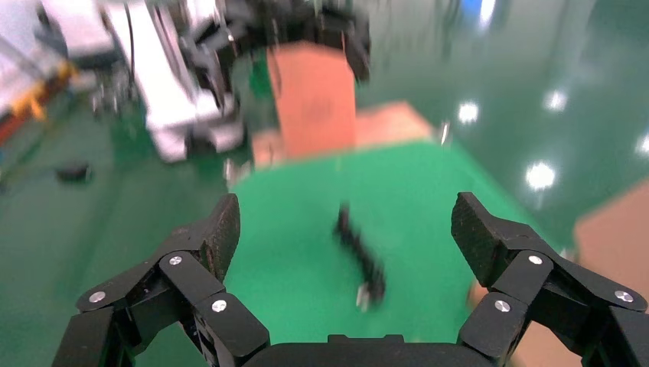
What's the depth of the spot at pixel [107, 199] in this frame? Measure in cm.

64.3 centimeters

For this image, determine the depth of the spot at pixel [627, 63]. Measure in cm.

86.2 centimeters

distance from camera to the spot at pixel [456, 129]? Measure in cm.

67.6 centimeters

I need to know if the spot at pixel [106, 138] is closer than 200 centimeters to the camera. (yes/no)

yes

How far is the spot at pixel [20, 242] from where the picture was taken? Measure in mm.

574 millimeters

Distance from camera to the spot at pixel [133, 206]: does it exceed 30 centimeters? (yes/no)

yes

